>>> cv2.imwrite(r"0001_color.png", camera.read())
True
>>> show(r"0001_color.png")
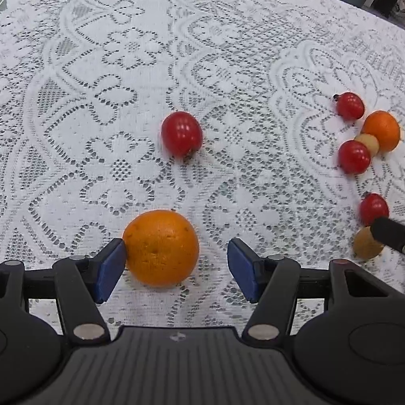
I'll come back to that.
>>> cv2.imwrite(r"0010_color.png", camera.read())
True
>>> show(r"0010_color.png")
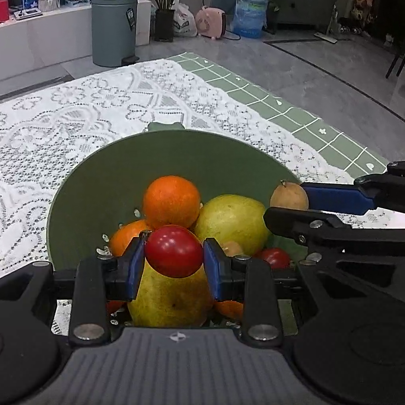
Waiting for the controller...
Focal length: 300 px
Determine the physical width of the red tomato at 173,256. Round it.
3 centimetres
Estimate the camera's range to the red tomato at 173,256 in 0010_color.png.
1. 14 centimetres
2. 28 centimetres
1
